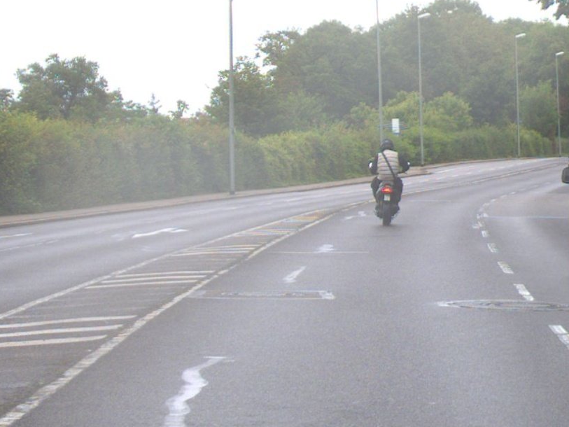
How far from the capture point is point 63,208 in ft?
185

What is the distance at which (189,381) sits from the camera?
13752mm

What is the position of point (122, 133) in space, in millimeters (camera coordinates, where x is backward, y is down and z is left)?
(-74187, -2449, 5013)

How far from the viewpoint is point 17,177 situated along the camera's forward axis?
6033 centimetres

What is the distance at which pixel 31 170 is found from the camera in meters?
60.9

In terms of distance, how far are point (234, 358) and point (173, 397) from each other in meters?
2.02

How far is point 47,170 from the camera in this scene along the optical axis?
203 ft

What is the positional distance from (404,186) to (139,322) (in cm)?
2717

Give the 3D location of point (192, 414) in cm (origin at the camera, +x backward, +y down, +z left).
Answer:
(-1217, 101, 47)

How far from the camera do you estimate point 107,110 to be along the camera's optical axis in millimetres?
71260

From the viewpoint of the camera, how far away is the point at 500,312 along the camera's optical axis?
19.2 m

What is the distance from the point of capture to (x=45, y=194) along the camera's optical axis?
62687mm

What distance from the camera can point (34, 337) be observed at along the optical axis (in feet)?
54.6

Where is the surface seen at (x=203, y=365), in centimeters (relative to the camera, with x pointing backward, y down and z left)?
(-1476, 93, 50)
